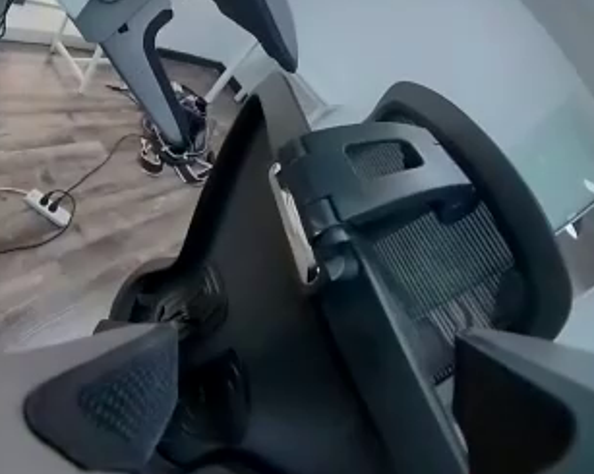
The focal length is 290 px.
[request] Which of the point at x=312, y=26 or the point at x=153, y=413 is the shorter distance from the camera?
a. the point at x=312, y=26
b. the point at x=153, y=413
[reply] b.
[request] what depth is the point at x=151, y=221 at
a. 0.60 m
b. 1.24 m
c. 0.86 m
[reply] b.
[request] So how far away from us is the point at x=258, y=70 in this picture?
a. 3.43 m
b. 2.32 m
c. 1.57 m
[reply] b.
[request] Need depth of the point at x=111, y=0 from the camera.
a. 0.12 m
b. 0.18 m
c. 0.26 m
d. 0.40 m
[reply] a.
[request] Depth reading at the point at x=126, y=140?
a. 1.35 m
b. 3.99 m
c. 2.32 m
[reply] a.
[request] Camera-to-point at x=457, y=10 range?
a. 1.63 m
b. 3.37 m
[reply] a.
